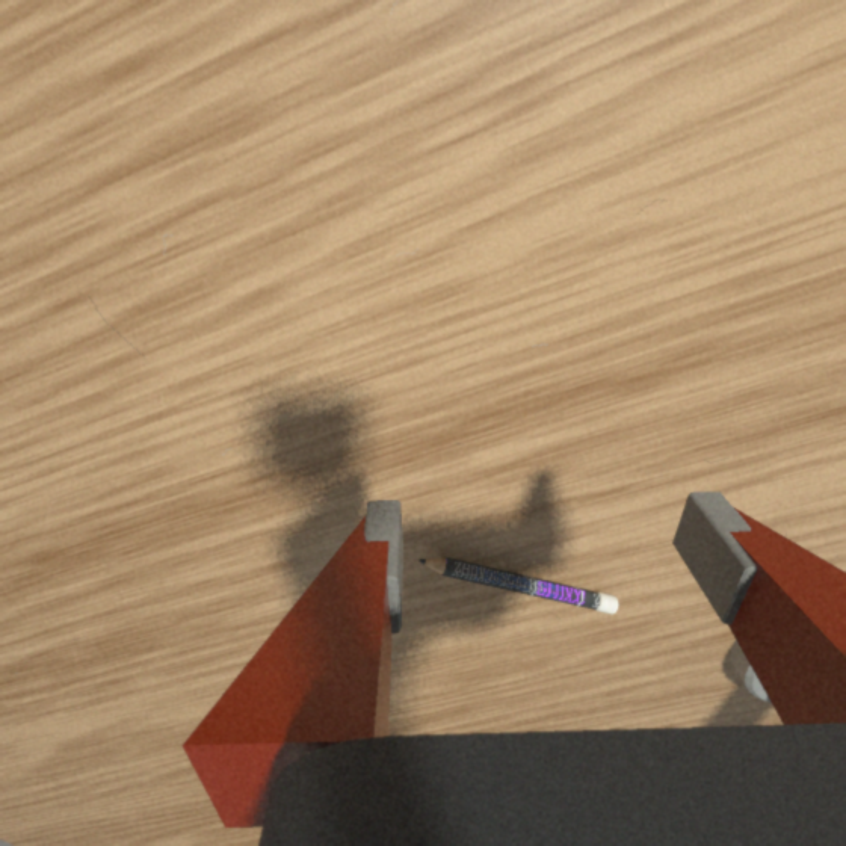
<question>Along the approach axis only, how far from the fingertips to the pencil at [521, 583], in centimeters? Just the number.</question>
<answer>8.4</answer>
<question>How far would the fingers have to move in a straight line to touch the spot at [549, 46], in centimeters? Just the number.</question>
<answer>14.7</answer>
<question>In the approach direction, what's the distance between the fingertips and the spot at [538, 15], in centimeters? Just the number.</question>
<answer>8.6</answer>
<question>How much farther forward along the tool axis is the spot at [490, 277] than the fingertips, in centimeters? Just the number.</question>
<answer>8.8</answer>
